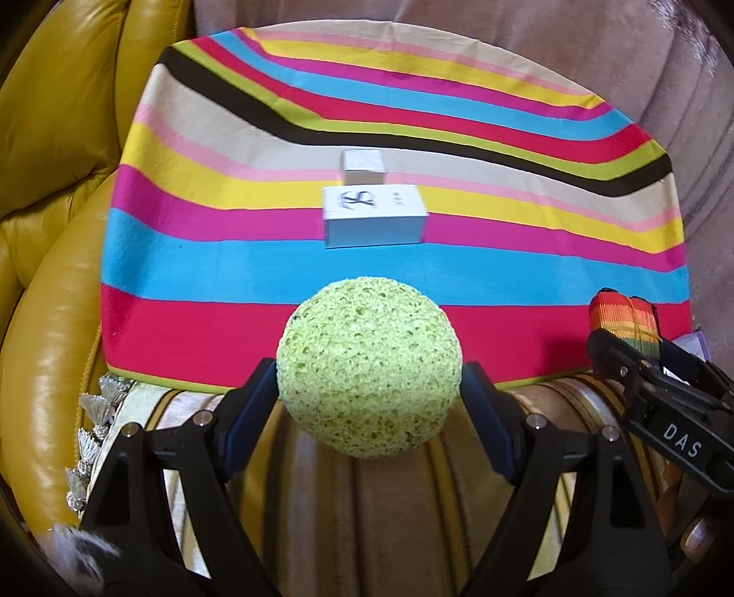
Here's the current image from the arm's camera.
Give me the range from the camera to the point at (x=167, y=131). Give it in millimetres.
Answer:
205 millimetres
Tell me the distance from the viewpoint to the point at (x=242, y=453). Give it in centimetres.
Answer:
7.0 centimetres
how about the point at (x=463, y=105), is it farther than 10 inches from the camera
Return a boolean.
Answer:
True
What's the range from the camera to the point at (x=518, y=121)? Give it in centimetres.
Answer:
44.4 centimetres
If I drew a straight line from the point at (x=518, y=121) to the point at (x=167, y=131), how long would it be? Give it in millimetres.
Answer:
592 millimetres
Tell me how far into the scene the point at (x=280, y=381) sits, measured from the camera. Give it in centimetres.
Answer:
10.6 centimetres
